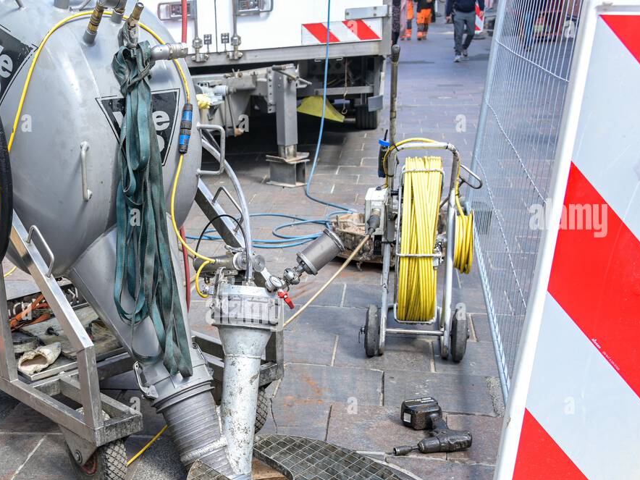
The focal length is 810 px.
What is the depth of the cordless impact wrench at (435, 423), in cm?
381.2
